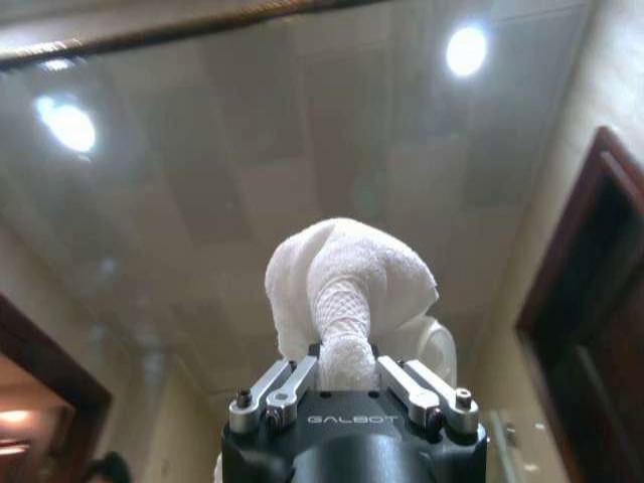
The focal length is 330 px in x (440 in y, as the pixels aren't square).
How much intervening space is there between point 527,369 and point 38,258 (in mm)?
2171

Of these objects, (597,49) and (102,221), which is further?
(102,221)

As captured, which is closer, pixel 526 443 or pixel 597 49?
pixel 597 49

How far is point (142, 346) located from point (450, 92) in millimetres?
1810

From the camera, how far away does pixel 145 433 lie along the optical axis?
1687mm

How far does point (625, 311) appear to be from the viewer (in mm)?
1038

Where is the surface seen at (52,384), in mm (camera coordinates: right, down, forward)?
(-1319, 498, 1557)

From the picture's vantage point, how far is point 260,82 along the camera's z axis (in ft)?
3.394

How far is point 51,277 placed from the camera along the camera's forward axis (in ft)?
4.825

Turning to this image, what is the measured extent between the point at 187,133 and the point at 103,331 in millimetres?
1114

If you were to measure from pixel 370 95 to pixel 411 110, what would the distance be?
148mm

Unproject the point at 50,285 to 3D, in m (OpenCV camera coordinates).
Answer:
(-1.249, 0.131, 1.463)

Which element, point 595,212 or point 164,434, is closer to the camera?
point 595,212

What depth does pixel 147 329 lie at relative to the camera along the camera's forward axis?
1.736 metres

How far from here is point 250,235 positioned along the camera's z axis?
4.574 feet

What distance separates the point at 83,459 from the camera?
155.2 centimetres

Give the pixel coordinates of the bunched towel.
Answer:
(347, 287)

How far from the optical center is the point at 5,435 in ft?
5.322
